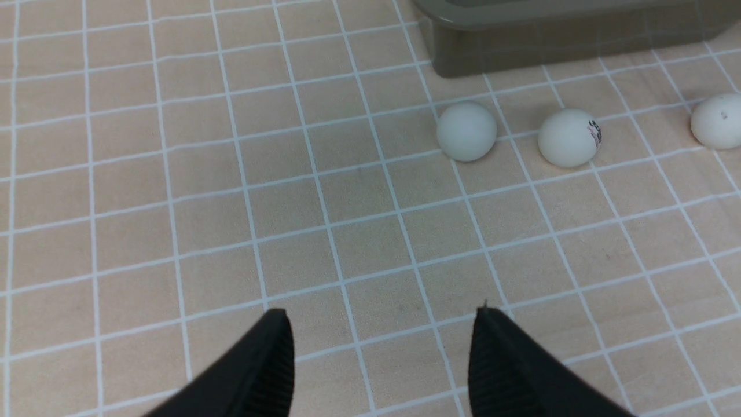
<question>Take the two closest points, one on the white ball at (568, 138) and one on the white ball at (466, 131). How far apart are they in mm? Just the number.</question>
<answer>32</answer>
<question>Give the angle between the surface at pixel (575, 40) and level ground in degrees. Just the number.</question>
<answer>74</answer>
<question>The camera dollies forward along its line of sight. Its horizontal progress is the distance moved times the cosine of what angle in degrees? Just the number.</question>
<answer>64</answer>
